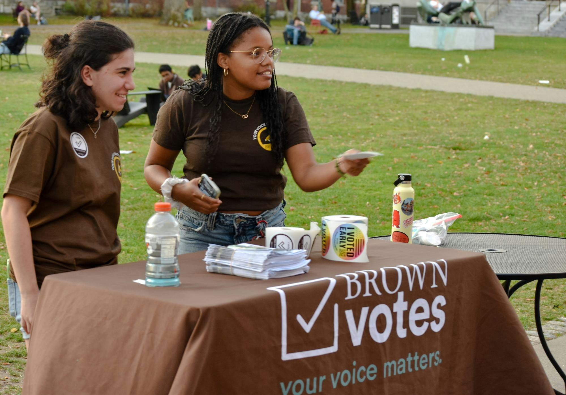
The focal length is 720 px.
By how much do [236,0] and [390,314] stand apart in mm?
49146

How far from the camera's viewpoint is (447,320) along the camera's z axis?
2.91m

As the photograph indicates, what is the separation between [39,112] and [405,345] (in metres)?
1.64

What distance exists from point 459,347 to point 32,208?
5.83 ft

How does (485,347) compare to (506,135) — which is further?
(506,135)

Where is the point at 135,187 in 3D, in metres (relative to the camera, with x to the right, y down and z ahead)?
(-1.81, -0.12, 8.84)

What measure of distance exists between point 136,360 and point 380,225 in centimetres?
539

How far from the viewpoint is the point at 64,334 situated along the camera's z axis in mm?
2416

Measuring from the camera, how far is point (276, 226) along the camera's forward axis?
3.38 metres

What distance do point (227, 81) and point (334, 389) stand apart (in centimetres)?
155

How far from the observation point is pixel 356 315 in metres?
2.60

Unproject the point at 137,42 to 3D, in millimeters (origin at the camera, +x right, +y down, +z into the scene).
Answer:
(-637, -679, 3133)

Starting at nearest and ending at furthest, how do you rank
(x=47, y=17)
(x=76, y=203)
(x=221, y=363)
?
(x=221, y=363) → (x=76, y=203) → (x=47, y=17)

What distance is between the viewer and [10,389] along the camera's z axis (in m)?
3.85

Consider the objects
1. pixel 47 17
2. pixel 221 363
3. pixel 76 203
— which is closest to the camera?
pixel 221 363

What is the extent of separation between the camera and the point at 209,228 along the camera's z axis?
10.8 ft

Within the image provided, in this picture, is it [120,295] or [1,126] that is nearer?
[120,295]

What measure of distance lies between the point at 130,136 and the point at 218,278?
10124 millimetres

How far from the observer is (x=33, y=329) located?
2547 millimetres

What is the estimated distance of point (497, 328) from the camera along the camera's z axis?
3021 millimetres

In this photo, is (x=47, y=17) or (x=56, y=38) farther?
(x=47, y=17)

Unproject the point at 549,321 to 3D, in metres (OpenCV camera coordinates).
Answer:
(1.91, 0.89, 5.13)

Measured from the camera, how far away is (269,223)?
3338 mm
